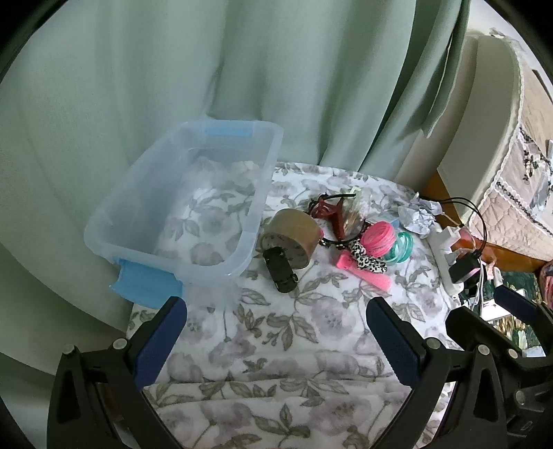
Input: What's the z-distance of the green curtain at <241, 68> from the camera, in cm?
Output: 31.8 centimeters
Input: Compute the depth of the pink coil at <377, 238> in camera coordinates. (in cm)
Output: 31.6 centimeters
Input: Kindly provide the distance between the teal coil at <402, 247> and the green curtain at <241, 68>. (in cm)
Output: 45.7 centimeters
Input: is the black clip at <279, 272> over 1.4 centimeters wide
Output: Yes
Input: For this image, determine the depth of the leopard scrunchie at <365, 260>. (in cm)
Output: 31.3 centimeters
